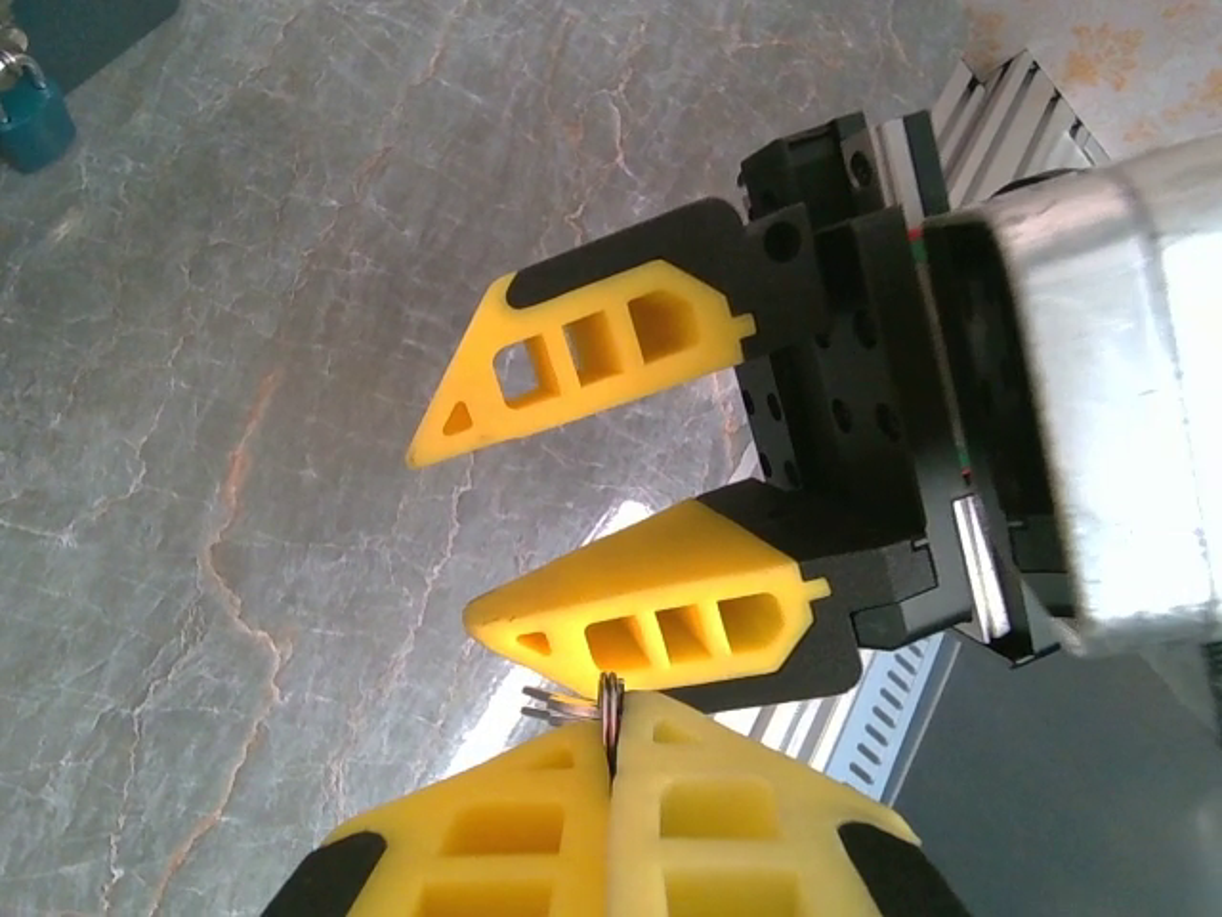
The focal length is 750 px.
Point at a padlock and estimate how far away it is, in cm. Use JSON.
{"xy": [35, 123], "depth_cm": 24.2}
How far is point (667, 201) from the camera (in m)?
0.388
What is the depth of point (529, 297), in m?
0.121
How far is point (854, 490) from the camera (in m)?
0.142
